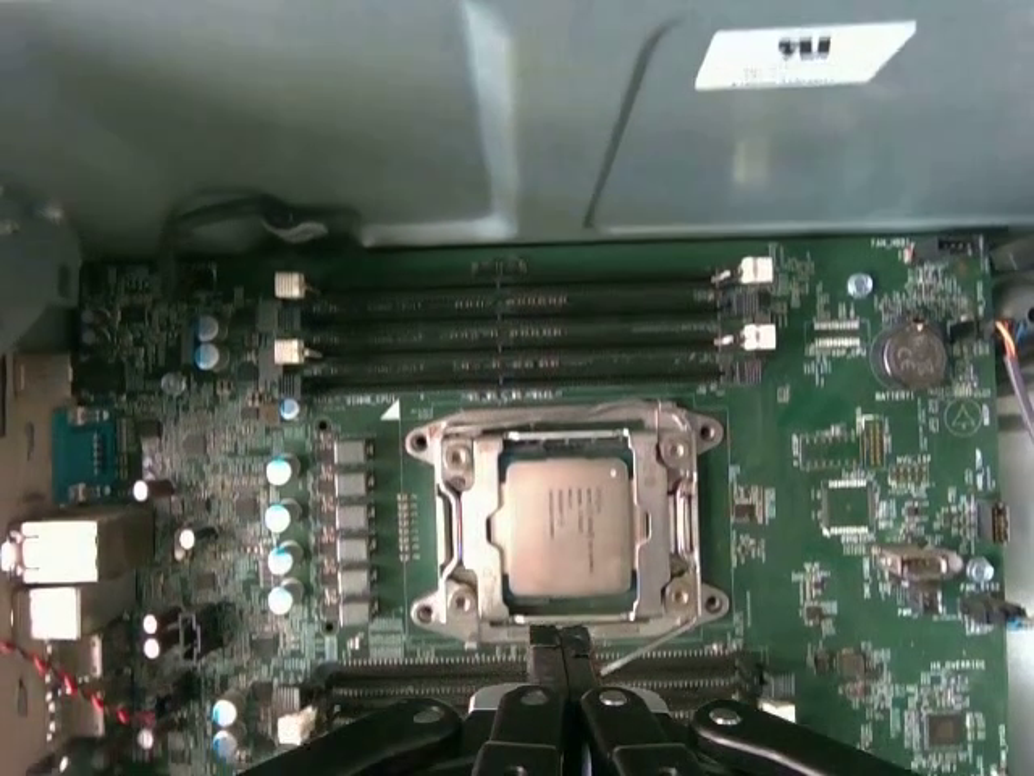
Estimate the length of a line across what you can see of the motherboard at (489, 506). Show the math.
Physical span ~ 30.2 cm
Opposite edges: (60, 506), (1004, 506)
Apparent span = 1004 - 60 = 944 px
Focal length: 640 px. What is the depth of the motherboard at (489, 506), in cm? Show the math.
Depth = focal length * physical span / apparent span = 640 * 30.2 / 944 = 20.5 cm
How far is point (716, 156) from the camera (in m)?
0.14
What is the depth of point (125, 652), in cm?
20.6
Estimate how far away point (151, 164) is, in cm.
14.6
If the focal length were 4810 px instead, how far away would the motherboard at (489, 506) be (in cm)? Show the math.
Depth = focal length * physical span / apparent span = 4810 * 30.2 / 944 = 153.9 cm
